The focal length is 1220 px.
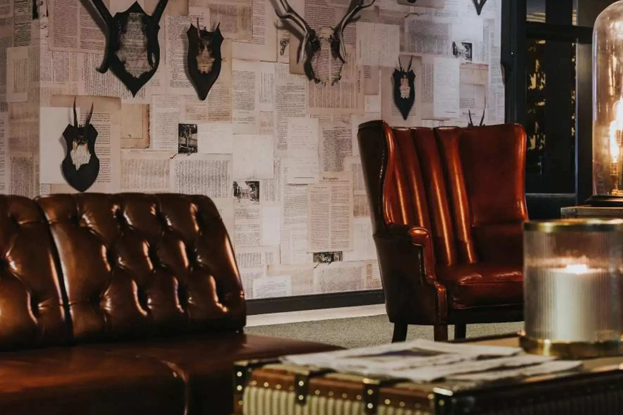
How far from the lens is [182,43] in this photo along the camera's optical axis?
7.17 m

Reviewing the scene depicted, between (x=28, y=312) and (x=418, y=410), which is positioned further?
(x=28, y=312)

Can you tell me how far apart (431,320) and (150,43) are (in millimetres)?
2967

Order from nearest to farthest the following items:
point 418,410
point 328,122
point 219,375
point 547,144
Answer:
point 418,410 < point 219,375 < point 328,122 < point 547,144

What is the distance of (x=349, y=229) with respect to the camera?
323 inches

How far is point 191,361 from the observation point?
305cm

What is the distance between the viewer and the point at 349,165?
819cm

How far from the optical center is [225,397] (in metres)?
3.06

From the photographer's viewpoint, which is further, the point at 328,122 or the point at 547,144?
the point at 547,144

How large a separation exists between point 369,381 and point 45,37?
521cm

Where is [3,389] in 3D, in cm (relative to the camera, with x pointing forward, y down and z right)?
(267, 41, -69)

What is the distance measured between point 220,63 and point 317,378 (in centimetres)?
574

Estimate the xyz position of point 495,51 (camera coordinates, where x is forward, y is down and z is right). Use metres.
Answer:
(9.35, -1.17, 1.39)

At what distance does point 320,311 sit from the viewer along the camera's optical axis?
25.9 feet

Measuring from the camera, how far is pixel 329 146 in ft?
26.5

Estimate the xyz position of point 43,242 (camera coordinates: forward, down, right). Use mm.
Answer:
(3382, 98, -753)

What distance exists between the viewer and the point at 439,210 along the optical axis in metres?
5.21

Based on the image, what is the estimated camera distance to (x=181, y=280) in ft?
11.9

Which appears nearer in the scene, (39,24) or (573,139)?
(39,24)

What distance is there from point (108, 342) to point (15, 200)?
0.48 m

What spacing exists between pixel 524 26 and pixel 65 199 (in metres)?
6.54

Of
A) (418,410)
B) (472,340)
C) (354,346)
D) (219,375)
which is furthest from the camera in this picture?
(354,346)

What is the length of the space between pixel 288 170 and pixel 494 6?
8.28ft
